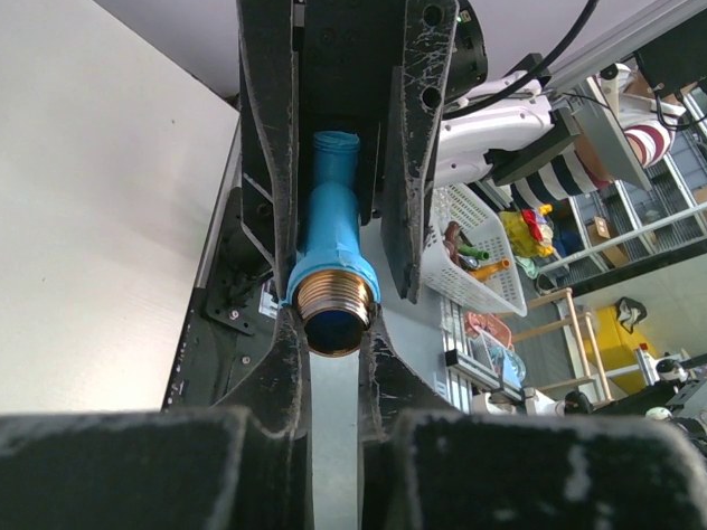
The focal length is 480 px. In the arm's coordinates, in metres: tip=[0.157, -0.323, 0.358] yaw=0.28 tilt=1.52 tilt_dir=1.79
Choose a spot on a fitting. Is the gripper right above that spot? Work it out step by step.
Fitting: pixel (333, 294)
Spot straight below the gripper: (2, 481)
Gap right in the image: about -0.015 m, ignoring height (the point only appears right of the landing spot because of the viewpoint)
Gap up in the image: about -0.002 m
Image right, in the arm's axes = (cos(yaw), sin(yaw)) = (cos(0.28), sin(0.28)) = (0.961, 0.276)
Image up, in the arm's axes = (-sin(yaw), cos(yaw)) = (-0.276, 0.961)
Move = gap right * image right + gap up * image up = -0.015 * (0.961, 0.276) + (-0.002) * (-0.276, 0.961) = (-0.014, -0.006) m
Target = tip + move = (0.157, -0.323) + (-0.014, -0.006) = (0.143, -0.329) m
Distance to move = sqrt((-0.014)^2 + (-0.006)^2) = 0.015 m
Lined up (within 0.02 m)? 0.015 < 0.02, so yes
